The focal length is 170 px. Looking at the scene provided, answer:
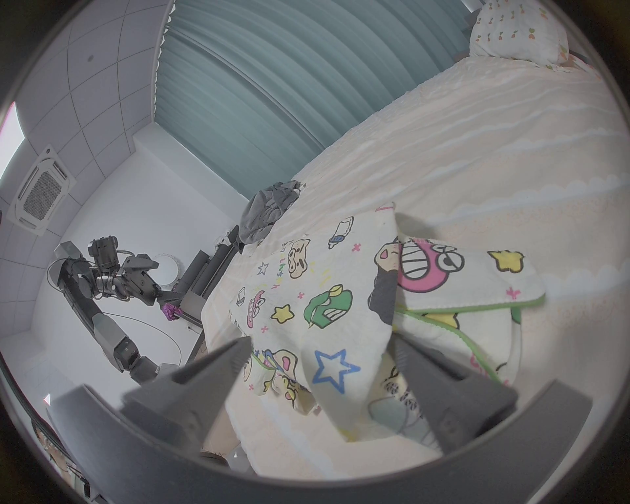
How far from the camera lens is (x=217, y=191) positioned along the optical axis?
91.40 inches

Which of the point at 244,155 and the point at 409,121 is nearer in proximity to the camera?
the point at 409,121

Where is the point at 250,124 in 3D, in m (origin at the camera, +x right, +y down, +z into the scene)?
(-0.686, -1.355, 1.469)

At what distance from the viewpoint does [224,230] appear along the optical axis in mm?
2434

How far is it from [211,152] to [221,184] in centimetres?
53.3

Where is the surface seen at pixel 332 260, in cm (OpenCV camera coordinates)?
(1.4, 0.6, 14.0)

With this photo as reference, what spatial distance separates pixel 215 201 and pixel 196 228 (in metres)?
0.504

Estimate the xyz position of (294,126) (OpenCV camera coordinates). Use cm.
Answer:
(-19.2, -118.8, 136.7)

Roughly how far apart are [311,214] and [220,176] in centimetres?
265.0

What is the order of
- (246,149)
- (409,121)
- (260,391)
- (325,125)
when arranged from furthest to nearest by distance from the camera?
(246,149)
(325,125)
(409,121)
(260,391)

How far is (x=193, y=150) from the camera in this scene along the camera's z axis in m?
2.014

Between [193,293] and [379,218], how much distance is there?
2.753 meters

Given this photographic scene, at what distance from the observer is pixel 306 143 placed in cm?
149.0

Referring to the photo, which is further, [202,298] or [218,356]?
[202,298]

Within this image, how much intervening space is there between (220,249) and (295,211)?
2.161m

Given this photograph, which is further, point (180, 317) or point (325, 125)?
point (180, 317)

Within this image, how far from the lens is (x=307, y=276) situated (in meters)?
0.155

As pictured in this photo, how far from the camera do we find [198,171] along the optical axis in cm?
214.0

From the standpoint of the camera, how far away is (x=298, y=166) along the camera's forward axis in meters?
1.759

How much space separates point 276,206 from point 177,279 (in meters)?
2.376

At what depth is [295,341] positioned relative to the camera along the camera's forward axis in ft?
0.386

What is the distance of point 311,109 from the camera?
120.5 cm

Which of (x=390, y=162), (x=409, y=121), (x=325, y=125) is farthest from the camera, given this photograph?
(x=325, y=125)
